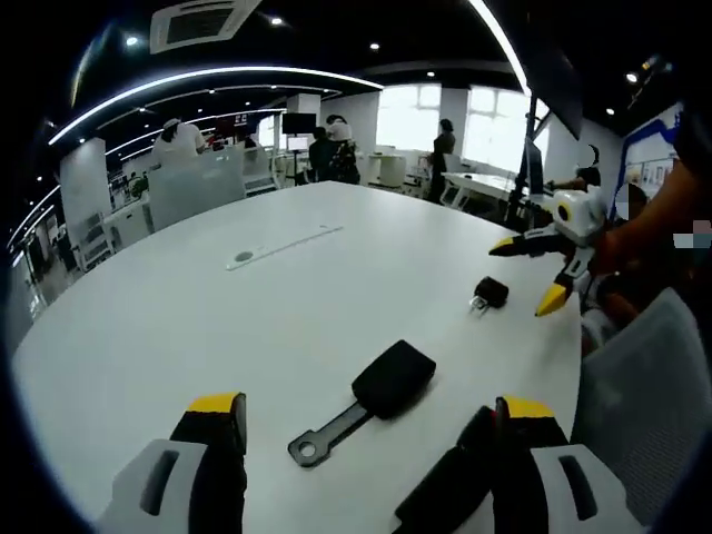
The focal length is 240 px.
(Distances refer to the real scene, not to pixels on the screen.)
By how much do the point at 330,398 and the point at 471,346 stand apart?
0.183 m

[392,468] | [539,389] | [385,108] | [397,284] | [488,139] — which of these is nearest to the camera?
[392,468]

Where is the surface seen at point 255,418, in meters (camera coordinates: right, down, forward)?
(-0.107, 0.134, 0.182)

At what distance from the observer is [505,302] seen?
349 millimetres

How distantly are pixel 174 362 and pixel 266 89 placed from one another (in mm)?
6508

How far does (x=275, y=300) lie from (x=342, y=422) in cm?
20.4

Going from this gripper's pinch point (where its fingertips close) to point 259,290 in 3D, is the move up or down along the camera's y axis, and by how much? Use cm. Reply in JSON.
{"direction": "up", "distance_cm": 4.3}

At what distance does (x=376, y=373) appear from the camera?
0.211 meters

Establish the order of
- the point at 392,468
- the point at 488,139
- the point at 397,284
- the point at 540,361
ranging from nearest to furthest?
the point at 392,468, the point at 540,361, the point at 397,284, the point at 488,139

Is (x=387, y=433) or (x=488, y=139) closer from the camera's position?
(x=387, y=433)

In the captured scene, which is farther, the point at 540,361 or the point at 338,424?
the point at 540,361

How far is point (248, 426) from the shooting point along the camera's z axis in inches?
6.85

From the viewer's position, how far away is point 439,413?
0.656 ft

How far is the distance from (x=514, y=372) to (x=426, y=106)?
5.207 meters

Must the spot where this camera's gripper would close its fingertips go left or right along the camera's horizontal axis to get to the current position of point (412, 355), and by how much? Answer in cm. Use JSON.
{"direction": "right", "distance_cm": 4.4}

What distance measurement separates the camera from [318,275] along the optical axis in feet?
1.266

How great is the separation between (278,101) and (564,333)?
7.334 meters

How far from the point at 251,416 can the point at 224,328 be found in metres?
0.138

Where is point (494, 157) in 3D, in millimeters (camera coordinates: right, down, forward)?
(2375, -2277, 3418)

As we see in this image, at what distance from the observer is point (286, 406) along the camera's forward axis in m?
0.199

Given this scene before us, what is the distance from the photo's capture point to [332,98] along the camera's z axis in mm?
4969

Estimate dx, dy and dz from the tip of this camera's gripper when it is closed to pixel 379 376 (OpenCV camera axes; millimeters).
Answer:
(10, 31, 93)

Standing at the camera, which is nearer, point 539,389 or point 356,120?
point 539,389

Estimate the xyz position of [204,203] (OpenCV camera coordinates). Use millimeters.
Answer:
(-662, -322, 764)

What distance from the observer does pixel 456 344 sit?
0.903 ft

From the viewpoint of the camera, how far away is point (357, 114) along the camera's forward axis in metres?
4.778

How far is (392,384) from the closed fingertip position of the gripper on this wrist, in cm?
9.7
